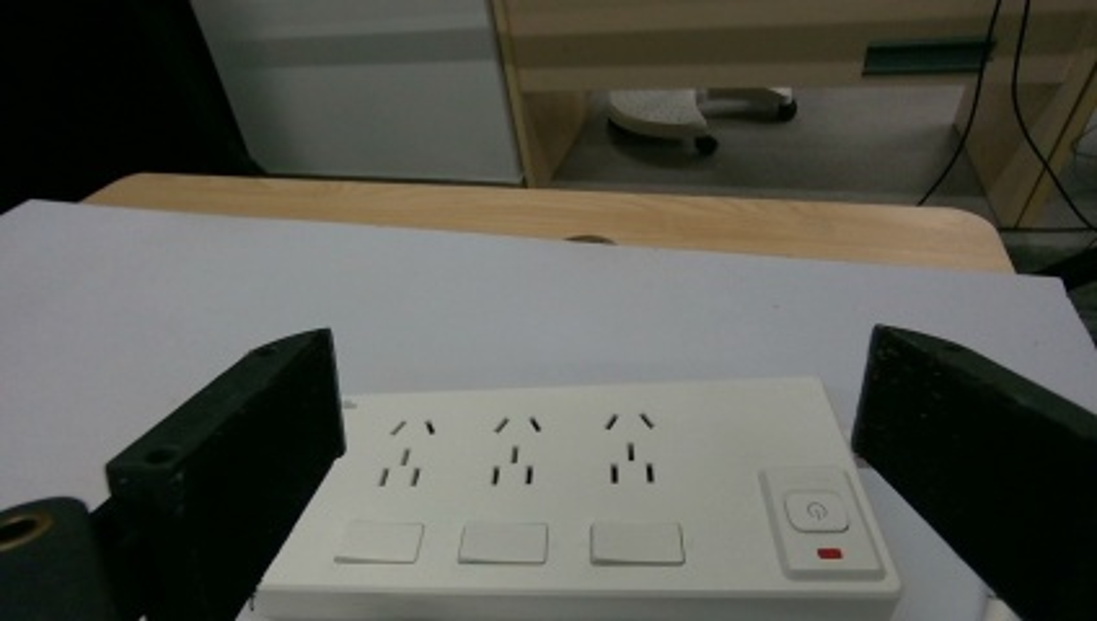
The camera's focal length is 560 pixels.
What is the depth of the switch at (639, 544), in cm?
17.8
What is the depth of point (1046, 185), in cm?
121.1
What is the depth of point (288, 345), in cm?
8.4
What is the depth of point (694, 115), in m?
1.70
